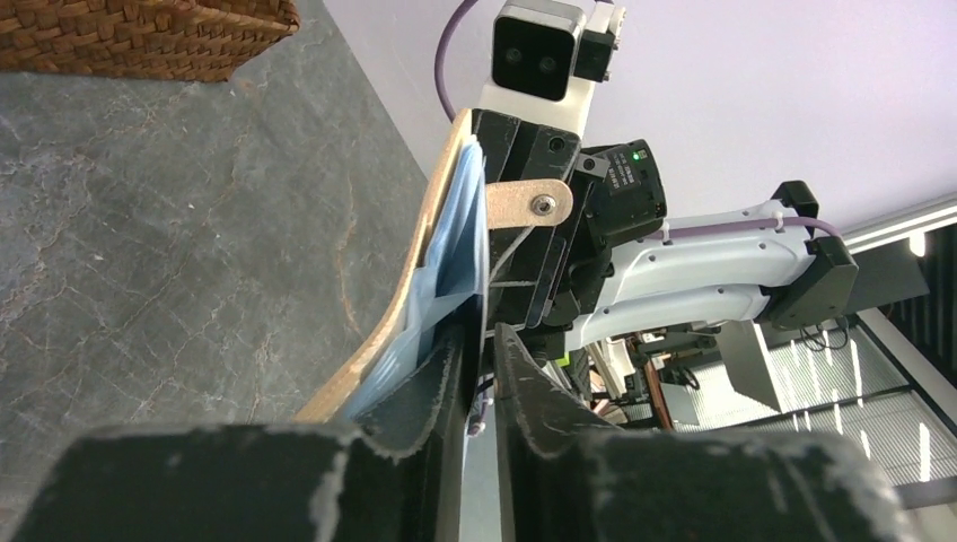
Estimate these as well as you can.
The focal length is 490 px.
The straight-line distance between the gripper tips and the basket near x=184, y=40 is 0.260 m.
